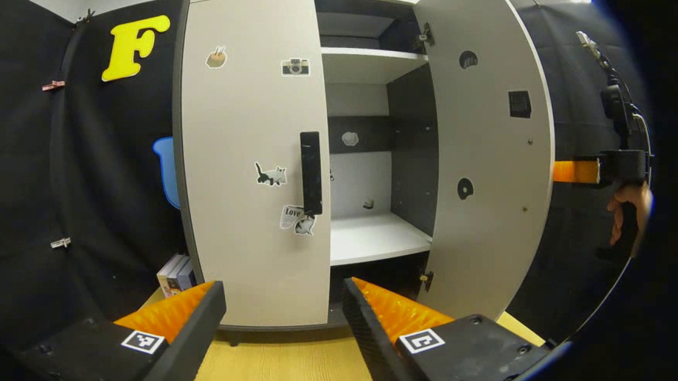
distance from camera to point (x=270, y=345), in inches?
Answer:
22.7 inches
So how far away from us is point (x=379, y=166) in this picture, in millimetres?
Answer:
771 millimetres
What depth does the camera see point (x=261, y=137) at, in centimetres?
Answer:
38.8 centimetres
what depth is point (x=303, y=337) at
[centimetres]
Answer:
62.9 centimetres
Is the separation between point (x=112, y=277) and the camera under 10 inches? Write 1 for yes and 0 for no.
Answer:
0
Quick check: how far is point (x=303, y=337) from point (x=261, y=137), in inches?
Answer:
25.6 inches
